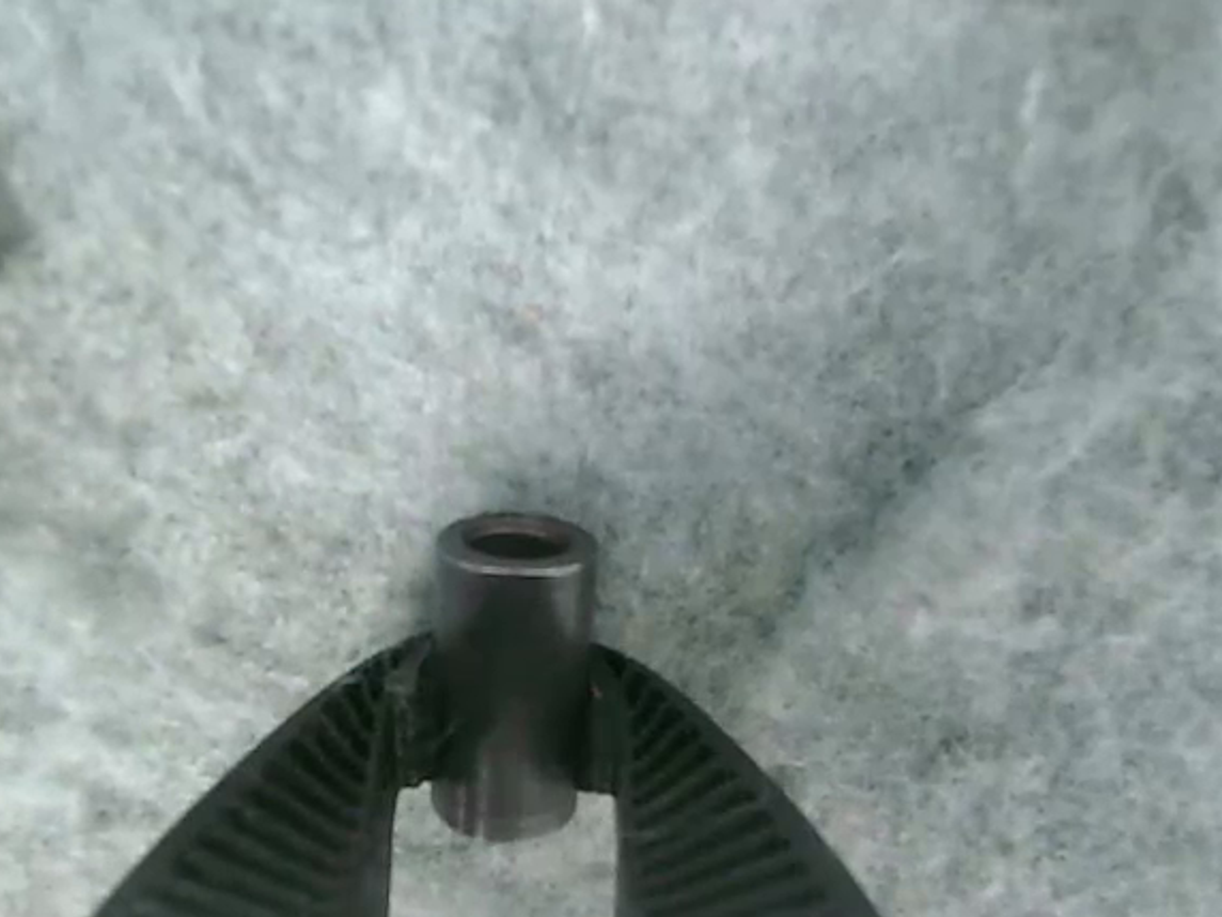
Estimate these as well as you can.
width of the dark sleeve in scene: 0.6 inches.
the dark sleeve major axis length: 1.5 inches.
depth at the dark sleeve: 4.0 inches.
